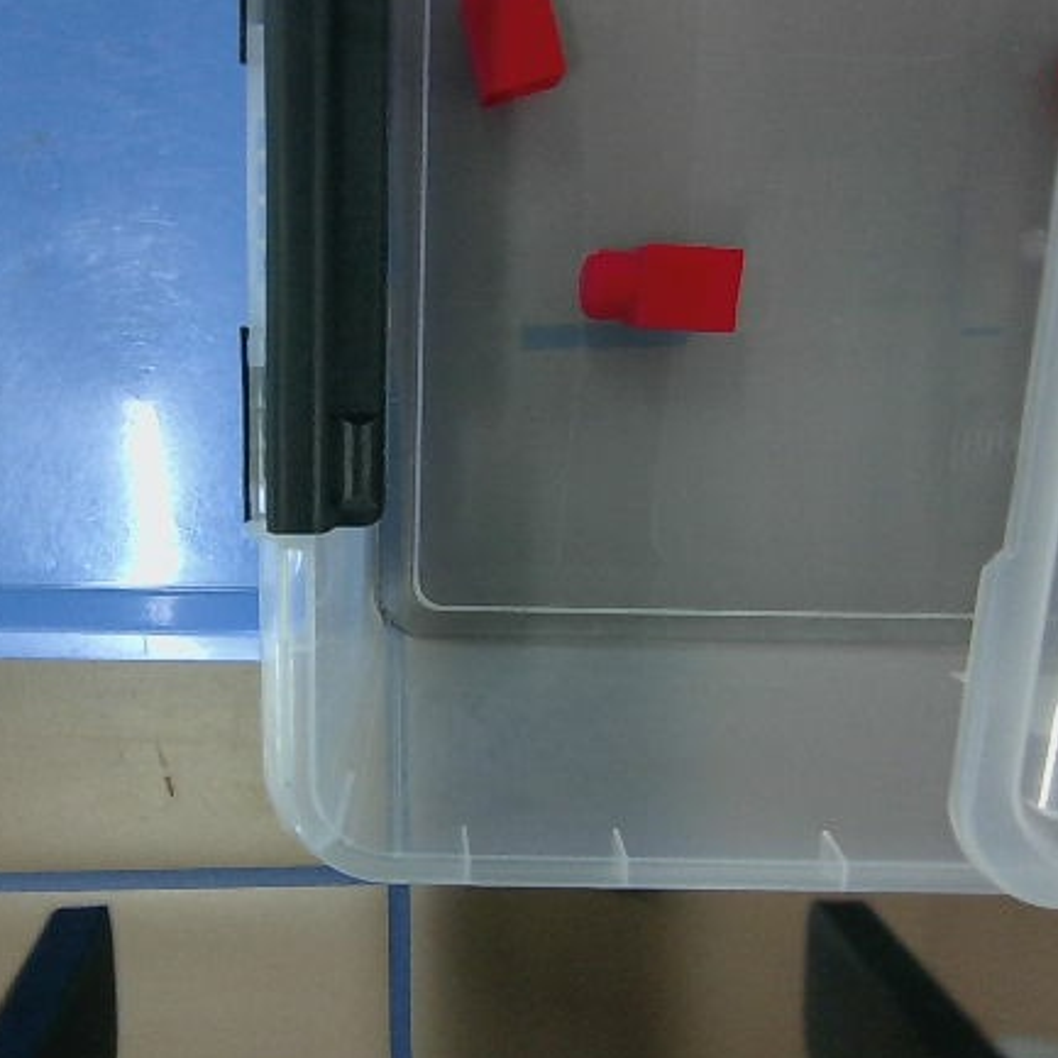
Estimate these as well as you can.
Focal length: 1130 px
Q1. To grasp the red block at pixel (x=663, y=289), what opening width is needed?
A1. 31 millimeters.

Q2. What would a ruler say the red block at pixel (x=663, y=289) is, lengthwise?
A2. 59 millimeters.

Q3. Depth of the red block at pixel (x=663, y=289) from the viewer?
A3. 425 millimeters.

